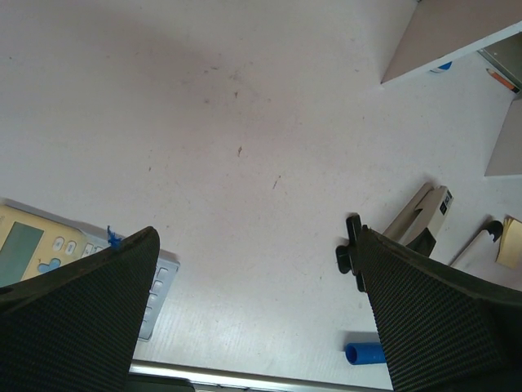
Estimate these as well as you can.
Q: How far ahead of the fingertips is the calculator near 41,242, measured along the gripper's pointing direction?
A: Approx. 63 mm
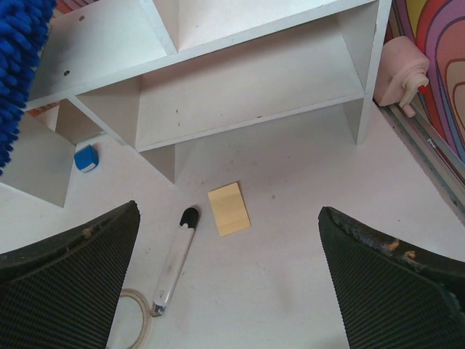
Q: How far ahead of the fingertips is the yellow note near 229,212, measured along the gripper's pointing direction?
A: Approx. 165 mm
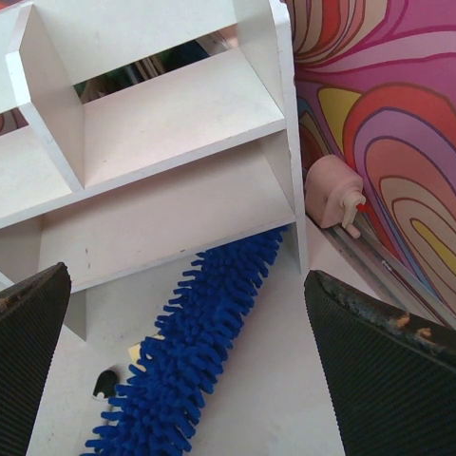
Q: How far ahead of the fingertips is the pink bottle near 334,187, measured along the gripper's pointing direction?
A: Approx. 276 mm
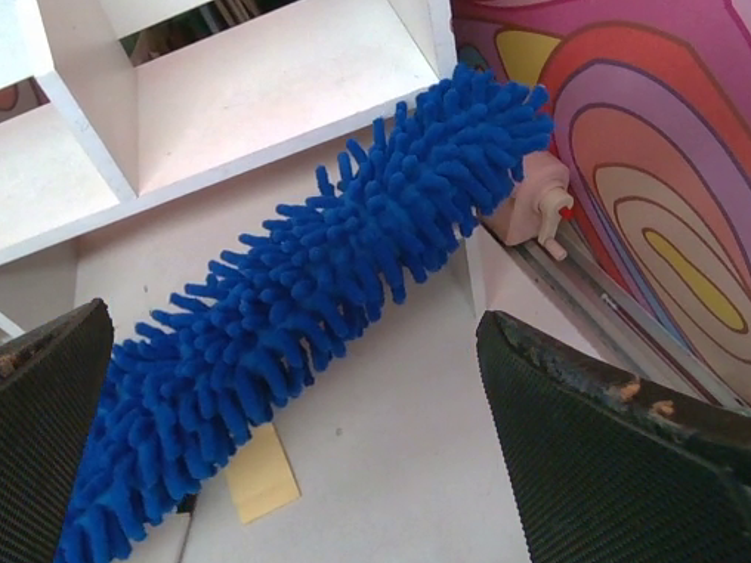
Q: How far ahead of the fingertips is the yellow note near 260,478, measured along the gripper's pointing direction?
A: Approx. 78 mm
